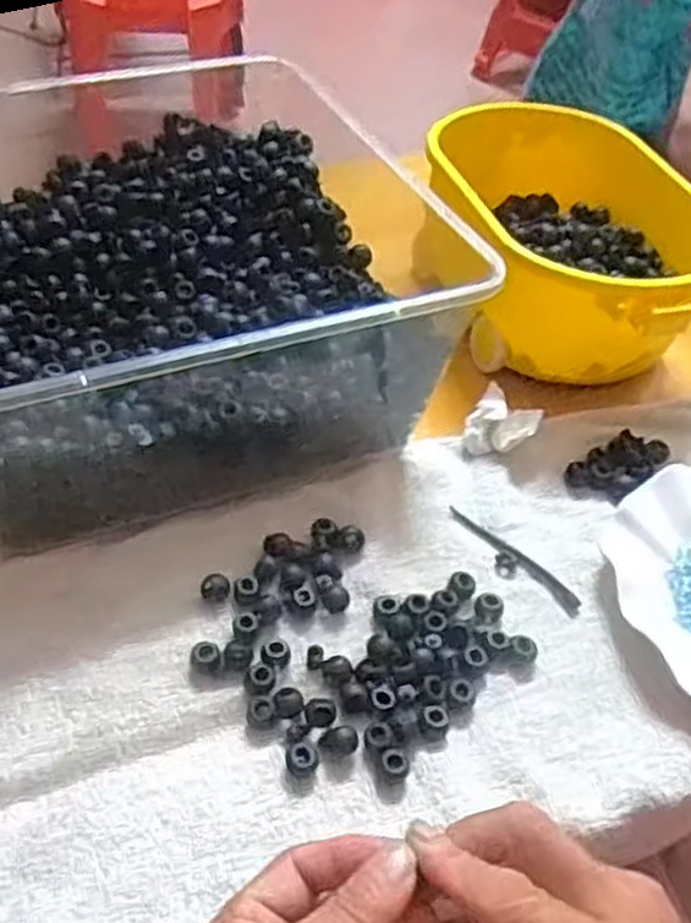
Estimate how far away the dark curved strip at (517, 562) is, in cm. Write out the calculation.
Edges: (452, 506), (579, 611)
True span ≈ 9.5 cm
Apparent span = sqrt((579 - 452)^2 + (611 - 506)^2) = 165 px
Focal length ≈ 890 px
Depth = focal length * true span / apparent span = 890 * 9.5 / 165 = 51.2 cm
